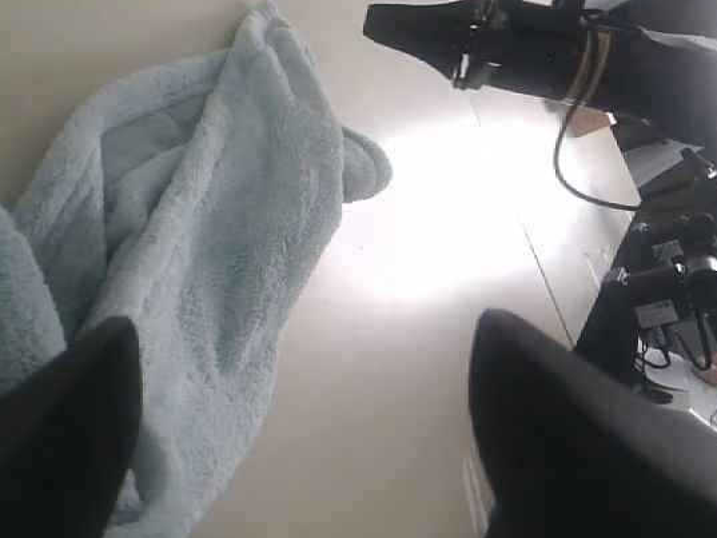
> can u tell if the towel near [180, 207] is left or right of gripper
Hmm, left.
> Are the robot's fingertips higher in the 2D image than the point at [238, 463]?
Yes.
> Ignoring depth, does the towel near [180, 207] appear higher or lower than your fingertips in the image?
In the image, the towel near [180, 207] appears higher than the fingertips.
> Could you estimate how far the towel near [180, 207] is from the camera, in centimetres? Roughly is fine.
Around 31 cm.
